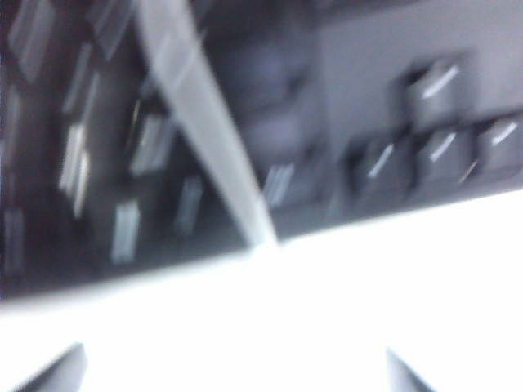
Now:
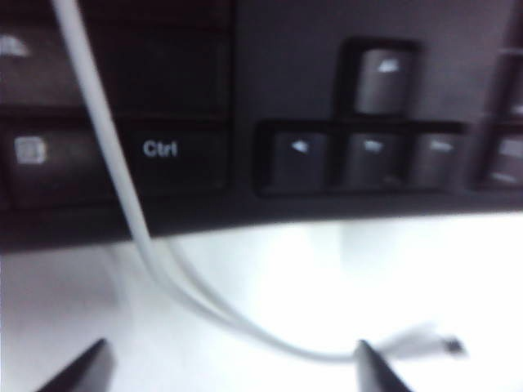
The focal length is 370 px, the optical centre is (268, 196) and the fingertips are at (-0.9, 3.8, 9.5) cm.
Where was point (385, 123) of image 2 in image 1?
[448, 123]
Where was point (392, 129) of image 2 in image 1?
[456, 127]
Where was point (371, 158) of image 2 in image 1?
[440, 154]
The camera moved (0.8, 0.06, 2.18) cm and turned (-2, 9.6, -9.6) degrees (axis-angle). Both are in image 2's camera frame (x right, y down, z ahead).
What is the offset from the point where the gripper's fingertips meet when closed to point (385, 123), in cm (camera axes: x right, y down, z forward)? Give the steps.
Match in image 1: (448, 123)
Lens distortion: small
Corrected for the turn = (448, 123) rotated by (2, -9.6, 9.6) degrees = (387, 139)
Parallax in y = 139 − 123 = 16 px
Pixels from centre = 139 − 196 = -57 px
Depth = (focal length × move down − pixels from centre × move ahead) ÷ parallax = (370 × 0.06 − (-57) × 2.18) ÷ 16 = (22.2 − (-124.26)) ÷ 16 = 146.46 ÷ 16 = 9.2 cm
Right of the camera = (x − centre x) × depth ÷ focal length = (385 − 268) × 9.2 ÷ 370 = 2.9 cm
Down from the camera = (y − centre y) × depth ÷ focal length = (123 − 196) × 9.2 ÷ 370 = -1.8 cm
Offset = (right, down, depth) − fingertips = (2.9, -1.8, 9.2) − (-0.9, 3.8, 9.5) = (3.8, -5.6, -0.3) cm
Between the fingers? no
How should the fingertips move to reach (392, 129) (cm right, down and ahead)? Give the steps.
Match in image 1: (456, 127)
Lens distortion: small
Corrected for the turn = (456, 127) rotated by (2, -9.6, 9.6) degrees = (394, 144)
Parallax in y = 144 − 129 = 15 px
Pixels from centre = 144 − 196 = -52 px
Depth = (focal length × move down − pixels from centre × move ahead) ÷ parallax = (370 × 0.06 − (-52) × 2.18) ÷ 15 = (22.2 − (-113.36)) ÷ 15 = 135.56 ÷ 15 = 9.0 cm
Right of the camera = (x − centre x) × depth ÷ focal length = (392 − 268) × 9.0 ÷ 370 = 3.0 cm
Down from the camera = (y − centre y) × depth ÷ focal length = (129 − 196) × 9.0 ÷ 370 = -1.6 cm
Offset = (right, down, depth) − fingertips = (3.0, -1.6, 9.0) − (-0.9, 3.8, 9.5) = (3.9, -5.4, -0.5) cm
Between the fingers? no
